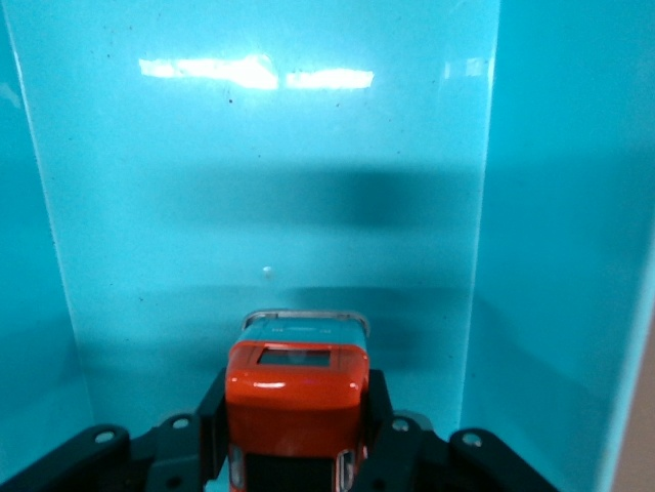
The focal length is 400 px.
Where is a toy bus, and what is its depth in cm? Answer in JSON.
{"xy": [297, 376], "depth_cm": 12.4}
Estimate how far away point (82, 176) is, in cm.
19.1
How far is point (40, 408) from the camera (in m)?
0.193
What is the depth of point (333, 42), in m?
0.176
